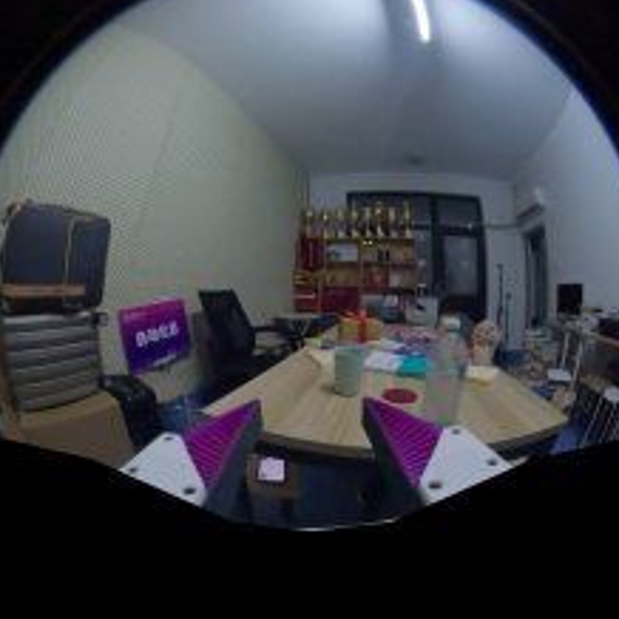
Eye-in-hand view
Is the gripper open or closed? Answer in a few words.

It is open

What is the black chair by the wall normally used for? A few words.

Sitting on

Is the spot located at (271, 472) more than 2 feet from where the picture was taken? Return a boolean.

true

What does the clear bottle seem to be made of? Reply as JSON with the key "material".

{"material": "plastic"}

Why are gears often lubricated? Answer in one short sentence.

Lubrication reduces friction and wear between the gear teeth.

